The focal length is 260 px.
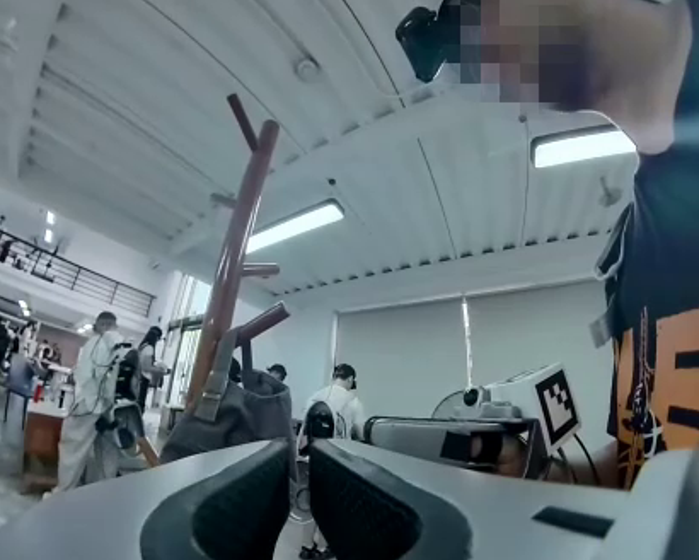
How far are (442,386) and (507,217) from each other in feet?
6.192

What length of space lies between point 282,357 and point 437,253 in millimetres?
2580

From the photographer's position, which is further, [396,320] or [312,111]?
[396,320]

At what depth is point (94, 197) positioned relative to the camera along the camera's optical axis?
1880mm

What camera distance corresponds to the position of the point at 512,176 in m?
1.892

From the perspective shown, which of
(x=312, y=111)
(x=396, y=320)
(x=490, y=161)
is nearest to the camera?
(x=312, y=111)

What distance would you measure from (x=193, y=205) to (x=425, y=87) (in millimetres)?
2162

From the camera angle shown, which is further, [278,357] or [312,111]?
[278,357]

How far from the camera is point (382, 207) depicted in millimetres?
2315

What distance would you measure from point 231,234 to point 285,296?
380.4 centimetres

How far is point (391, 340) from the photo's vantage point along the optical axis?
3.214 m

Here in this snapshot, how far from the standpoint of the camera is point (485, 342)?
2.781 m

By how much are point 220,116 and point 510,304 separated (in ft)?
10.756

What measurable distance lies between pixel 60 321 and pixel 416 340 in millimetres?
6754

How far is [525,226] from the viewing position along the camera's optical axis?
2397mm

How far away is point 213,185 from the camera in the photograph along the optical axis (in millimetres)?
2016

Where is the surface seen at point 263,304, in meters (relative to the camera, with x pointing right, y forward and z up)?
(-1.331, 3.826, -0.373)

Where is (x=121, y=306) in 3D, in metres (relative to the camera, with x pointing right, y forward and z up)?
(-4.471, 3.868, -0.413)

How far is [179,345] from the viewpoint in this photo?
392.5 cm

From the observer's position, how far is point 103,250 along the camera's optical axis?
383.7 cm

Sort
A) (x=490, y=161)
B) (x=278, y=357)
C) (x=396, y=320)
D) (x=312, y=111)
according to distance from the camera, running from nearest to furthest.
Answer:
(x=312, y=111) → (x=490, y=161) → (x=396, y=320) → (x=278, y=357)

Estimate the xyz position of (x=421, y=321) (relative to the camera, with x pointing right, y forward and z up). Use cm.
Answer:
(89.4, 314.0, -49.7)

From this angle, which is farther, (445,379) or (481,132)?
(445,379)
